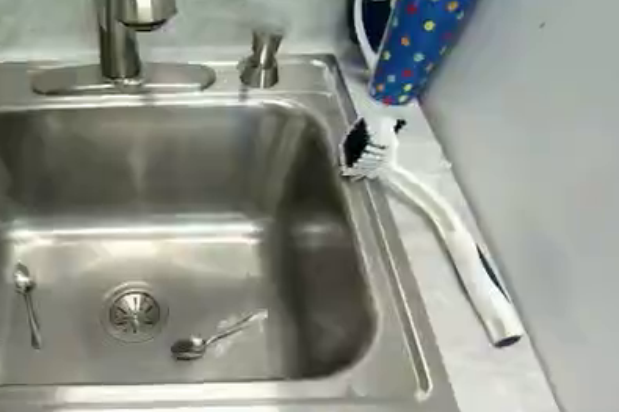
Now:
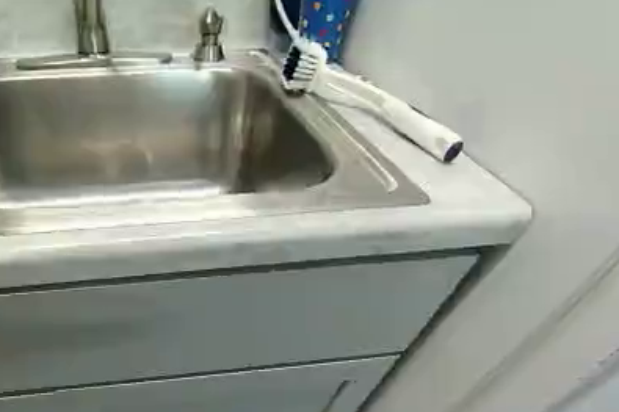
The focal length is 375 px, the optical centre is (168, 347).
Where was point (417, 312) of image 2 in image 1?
out of view
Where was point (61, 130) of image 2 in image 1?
[83, 162]
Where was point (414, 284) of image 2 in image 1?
out of view
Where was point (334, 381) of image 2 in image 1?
out of view
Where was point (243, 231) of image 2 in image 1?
out of view
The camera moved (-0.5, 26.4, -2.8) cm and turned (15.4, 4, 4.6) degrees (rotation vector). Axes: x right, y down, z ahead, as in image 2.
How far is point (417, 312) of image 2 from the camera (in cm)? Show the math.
Same point in image 1: out of view, so can't triangulate
Depth ≈ 42.8 cm
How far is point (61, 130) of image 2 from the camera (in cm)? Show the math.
Same point in image 1: (83, 162)
Lens distortion: small
Without the rotation = (83, 162) rotated by (-15.4, -4, -4.6) degrees = (54, 280)
Disparity in y = 280 - 130 = 150 px
Pixels from centre = 280 - 347 = -67 px
Depth = (focal length · move down - pixels from centre · move ahead) / disparity = (375 · 26.4 - (-67) · (-2.8)) / 150 = (9900 - 187.6) / 150 = 9712.4 / 150 = 64.7 cm
